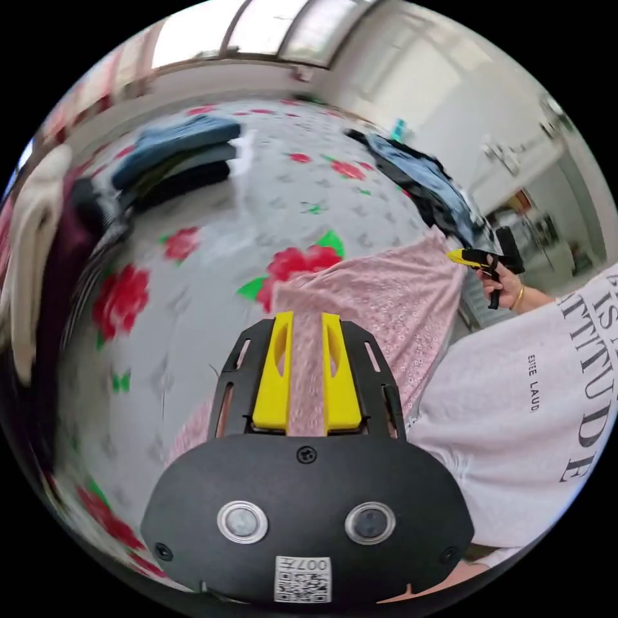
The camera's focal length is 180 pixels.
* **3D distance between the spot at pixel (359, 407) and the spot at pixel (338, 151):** 867 mm.
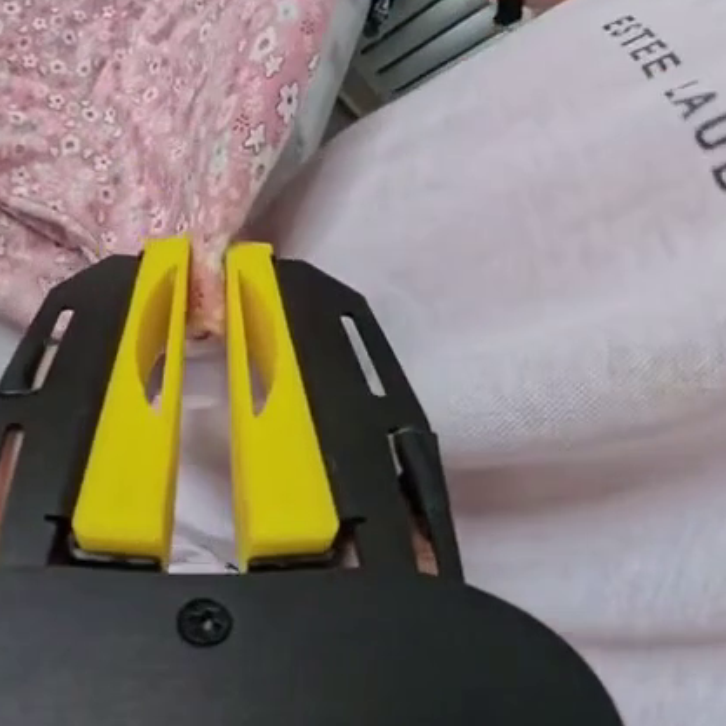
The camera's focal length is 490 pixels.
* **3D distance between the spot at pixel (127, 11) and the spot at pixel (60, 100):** 117 mm.
